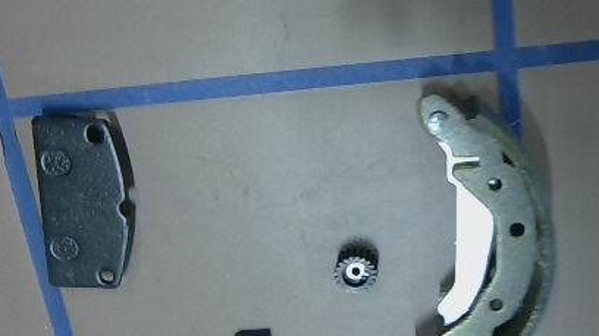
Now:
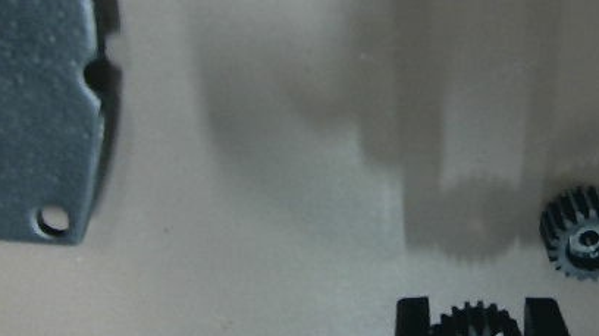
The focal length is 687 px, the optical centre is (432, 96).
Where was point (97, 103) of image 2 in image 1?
[125, 220]
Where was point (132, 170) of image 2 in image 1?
[142, 251]
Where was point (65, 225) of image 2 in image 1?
[111, 278]
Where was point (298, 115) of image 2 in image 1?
[216, 220]
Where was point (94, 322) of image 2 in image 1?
[125, 333]
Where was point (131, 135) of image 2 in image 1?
[141, 234]
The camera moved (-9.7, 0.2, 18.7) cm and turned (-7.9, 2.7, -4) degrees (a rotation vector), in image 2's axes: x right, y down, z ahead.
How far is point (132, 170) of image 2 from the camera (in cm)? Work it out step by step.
In image 1: (142, 251)
Lens distortion: small
Corrected for the turn = (142, 251) rotated by (7.9, -2.7, 4) degrees = (102, 135)
Parallax in y = 135 - 170 = -35 px
Pixels from centre = 135 - 96 = 39 px
Depth = (focal length · move down - pixels from centre · move ahead) / parallax = (687 · 0.2 - 39 · 18.7) / (-35) = (137.4 - 729.3) / (-35) = -591.9 / (-35) = 16.9 cm
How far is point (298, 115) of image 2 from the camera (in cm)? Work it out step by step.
In image 1: (216, 220)
Lens distortion: small
Corrected for the turn = (216, 220) rotated by (7.9, -2.7, 4) degrees = (178, 109)
Parallax in x = 178 - 298 = -120 px
Pixels from centre = 178 - 432 = -254 px
Depth = (focal length · move right - pixels from centre · move ahead) / parallax = (687 · (-9.7) - (-254) · 18.7) / (-120) = (-6663.9 - (-4749.8)) / (-120) = -1914.1 / (-120) = 16.0 cm
